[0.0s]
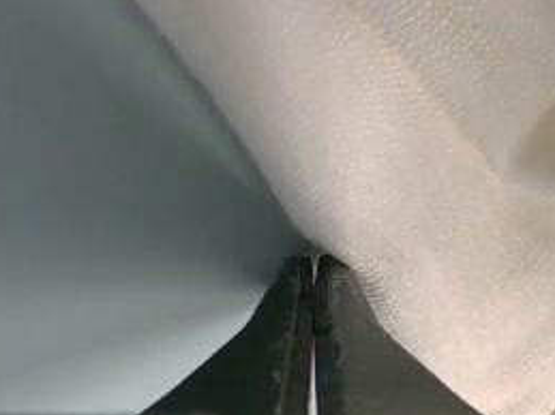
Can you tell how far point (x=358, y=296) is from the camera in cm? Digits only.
12.3
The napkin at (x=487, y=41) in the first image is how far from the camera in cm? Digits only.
13.3
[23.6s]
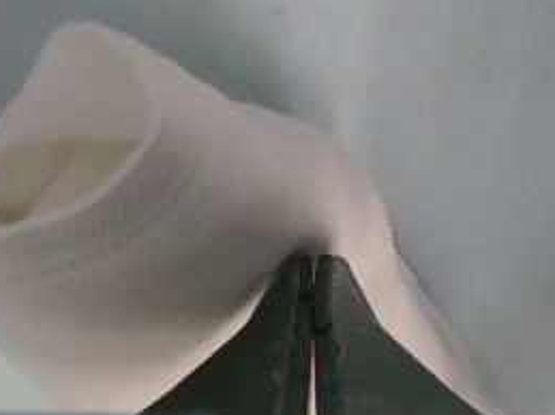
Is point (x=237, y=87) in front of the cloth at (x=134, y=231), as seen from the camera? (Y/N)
N
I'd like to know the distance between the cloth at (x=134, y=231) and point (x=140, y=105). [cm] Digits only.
2.1
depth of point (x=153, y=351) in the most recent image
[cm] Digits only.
15.2
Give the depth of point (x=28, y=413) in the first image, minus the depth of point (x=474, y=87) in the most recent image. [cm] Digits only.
-6.1
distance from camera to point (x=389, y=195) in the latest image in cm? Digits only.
19.8
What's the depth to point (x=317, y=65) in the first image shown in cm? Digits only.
12.3
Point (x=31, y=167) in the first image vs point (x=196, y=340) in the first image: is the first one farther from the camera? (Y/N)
N
